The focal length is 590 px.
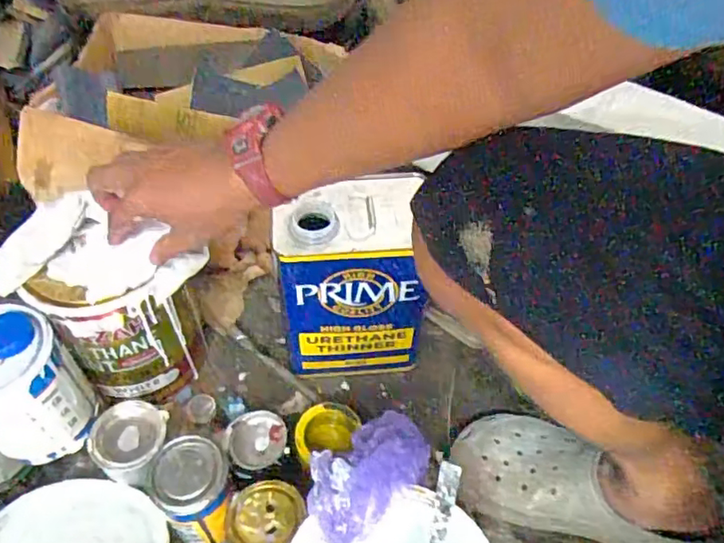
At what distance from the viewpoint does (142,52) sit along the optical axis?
38.41 inches

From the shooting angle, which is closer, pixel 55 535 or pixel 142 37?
pixel 55 535

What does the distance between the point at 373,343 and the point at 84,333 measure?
0.309m

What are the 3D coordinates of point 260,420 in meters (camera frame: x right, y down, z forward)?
(-0.109, 0.161, 0.632)

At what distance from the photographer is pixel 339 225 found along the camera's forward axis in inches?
22.68

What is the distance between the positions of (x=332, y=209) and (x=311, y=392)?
0.267 meters

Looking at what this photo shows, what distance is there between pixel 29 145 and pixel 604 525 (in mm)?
789

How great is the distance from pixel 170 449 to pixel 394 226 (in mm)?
302

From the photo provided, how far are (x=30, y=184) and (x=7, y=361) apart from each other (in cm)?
31.8

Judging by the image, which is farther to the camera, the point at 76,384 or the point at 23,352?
the point at 76,384

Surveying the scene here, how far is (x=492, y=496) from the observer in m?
0.628

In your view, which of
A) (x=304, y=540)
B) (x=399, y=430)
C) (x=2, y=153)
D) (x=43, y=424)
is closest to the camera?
(x=304, y=540)

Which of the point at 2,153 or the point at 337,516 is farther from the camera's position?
the point at 2,153

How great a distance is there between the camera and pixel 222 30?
936mm

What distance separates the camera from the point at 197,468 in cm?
54.3

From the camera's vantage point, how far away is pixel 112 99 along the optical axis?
2.009ft

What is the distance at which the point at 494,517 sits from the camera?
646 millimetres

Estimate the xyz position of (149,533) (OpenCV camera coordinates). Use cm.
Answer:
(-20.1, 24.8, 55.3)

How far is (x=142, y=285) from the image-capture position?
0.563 meters

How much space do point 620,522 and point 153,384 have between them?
52.2 centimetres

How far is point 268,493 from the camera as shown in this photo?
54.3cm

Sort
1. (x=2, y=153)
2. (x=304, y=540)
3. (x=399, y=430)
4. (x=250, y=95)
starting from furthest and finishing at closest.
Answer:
(x=250, y=95)
(x=2, y=153)
(x=399, y=430)
(x=304, y=540)

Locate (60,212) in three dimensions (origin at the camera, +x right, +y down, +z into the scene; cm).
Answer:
(-30.2, -5.9, 58.4)
